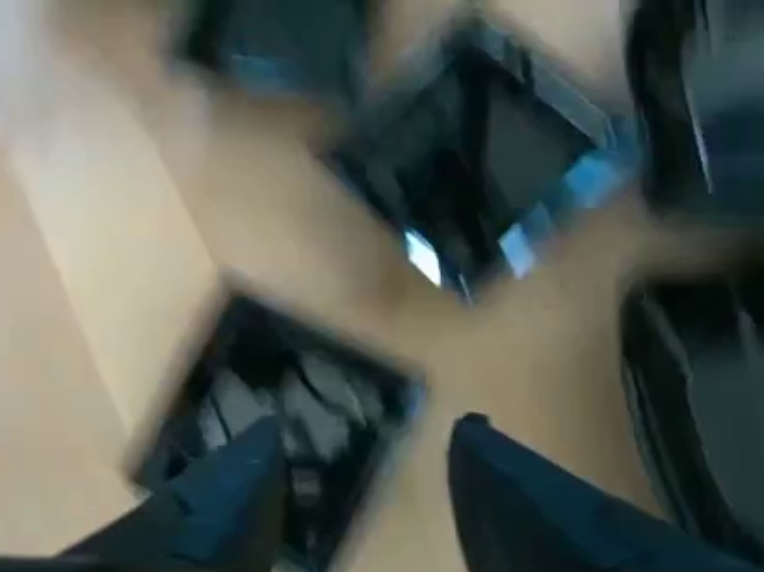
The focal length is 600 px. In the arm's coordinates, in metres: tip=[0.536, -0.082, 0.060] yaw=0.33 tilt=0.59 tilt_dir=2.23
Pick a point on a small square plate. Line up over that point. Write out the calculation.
Small square plate: at (320, 413)
Going straight down, the gripper lands at: (392, 452)
Error right in the image ~ -0.018 m
Error up in the image ~ 0.010 m
Image right, in the arm's axes = (cos(yaw), sin(yaw)) = (cos(0.33), sin(0.33)) = (0.946, 0.324)
Image up, in the arm's axes = (-sin(yaw), cos(yaw)) = (-0.324, 0.946)
Move = error right * image right + error up * image up = -0.018 * (0.946, 0.324) + 0.010 * (-0.324, 0.946) = (-0.020, 0.004) m
Target = tip + move = (0.536, -0.082) + (-0.020, 0.004) = (0.516, -0.078) m
Distance to move = sqrt((-0.020)**2 + 0.004**2) = 0.02040 m
Lined up to begin with (within 0.02 m)? 0.02040 >= 0.02, so no
